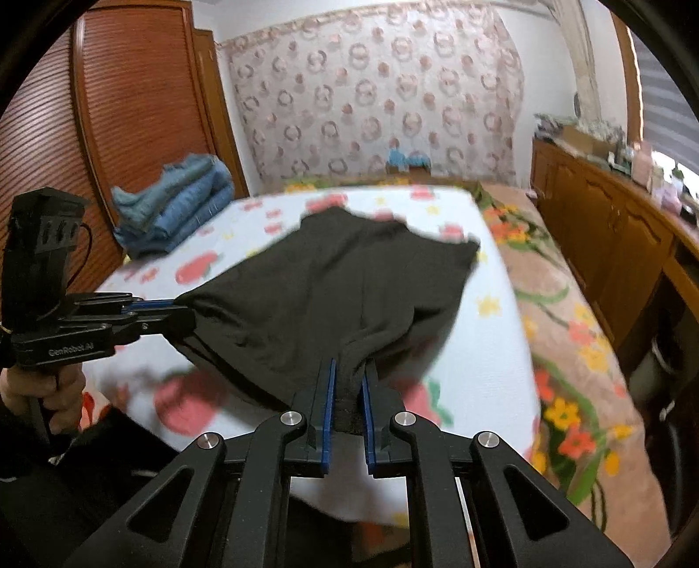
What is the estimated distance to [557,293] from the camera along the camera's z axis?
562 mm

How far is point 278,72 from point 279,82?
3.69 inches

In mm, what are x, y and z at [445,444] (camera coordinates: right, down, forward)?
(26, 43, 62)

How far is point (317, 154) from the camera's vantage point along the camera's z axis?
6.749 feet

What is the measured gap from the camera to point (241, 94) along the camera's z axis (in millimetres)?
1769

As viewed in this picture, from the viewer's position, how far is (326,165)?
2.105 metres

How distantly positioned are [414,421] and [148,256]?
0.561 meters

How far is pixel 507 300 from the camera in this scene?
0.745ft

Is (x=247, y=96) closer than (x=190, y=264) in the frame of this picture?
No

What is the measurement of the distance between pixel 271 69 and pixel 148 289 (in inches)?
85.41

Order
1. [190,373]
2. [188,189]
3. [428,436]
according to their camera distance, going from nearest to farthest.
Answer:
[428,436] → [190,373] → [188,189]

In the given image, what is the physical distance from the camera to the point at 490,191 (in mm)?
1209

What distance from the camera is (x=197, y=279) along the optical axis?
1.074 feet

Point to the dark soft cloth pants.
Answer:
(349, 279)

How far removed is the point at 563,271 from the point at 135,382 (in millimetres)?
956

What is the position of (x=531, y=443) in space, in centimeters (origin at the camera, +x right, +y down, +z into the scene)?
(11.4, 9.7, 12.1)

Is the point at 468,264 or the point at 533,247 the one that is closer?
the point at 468,264

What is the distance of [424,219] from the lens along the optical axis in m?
0.375
